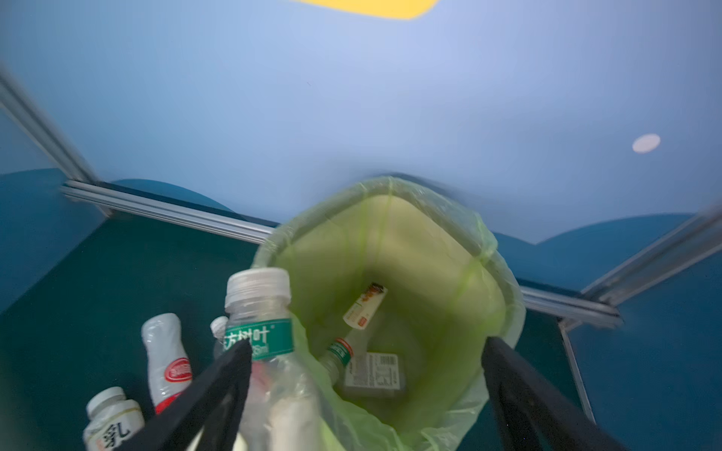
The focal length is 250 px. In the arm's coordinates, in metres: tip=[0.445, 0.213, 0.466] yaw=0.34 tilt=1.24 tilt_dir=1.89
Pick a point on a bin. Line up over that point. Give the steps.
Bin: pixel (503, 281)
Where the gripper would land: (346, 414)
Error right in the image ≈ 0.178 m
Error up in the image ≈ 0.116 m
Image right, in the arm's axes = (cos(yaw), sin(yaw)) = (cos(0.34), sin(0.34)) = (0.943, 0.333)
Image up, in the arm's axes = (-sin(yaw), cos(yaw)) = (-0.333, 0.943)
Move = error right × image right + error up × image up = 0.178 × (0.943, 0.333) + 0.116 × (-0.333, 0.943) = (0.129, 0.169) m
Target = tip + move = (0.445, 0.213) + (0.129, 0.169) = (0.574, 0.382) m
Distance to move = √(0.129² + 0.169²) = 0.213 m
Lined up before moving (within 0.02 m)? 0.213 ≥ 0.02, so no
